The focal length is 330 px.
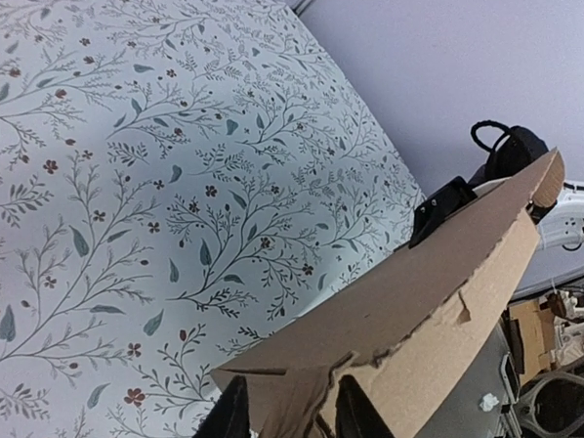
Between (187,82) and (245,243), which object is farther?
(187,82)

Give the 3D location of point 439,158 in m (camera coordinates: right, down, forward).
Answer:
(0.379, -0.154, 0.789)

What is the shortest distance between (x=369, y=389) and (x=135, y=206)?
30.9 centimetres

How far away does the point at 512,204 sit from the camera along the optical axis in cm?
17.7

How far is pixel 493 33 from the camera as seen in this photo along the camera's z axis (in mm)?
586

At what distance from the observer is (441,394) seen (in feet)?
0.44

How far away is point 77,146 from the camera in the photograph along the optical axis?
0.32m

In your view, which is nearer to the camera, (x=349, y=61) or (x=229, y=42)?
(x=229, y=42)

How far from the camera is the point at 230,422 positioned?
0.07 metres

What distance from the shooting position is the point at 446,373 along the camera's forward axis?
14.1cm

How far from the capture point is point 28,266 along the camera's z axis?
0.799 ft

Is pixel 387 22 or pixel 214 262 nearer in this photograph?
pixel 214 262

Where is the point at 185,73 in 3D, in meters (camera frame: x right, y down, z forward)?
(-0.164, -0.222, 0.460)

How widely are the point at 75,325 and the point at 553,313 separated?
1571mm

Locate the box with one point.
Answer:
(423, 292)

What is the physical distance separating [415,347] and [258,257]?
0.29 meters

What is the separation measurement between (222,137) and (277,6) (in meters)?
0.53

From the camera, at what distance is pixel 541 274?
71.2 cm
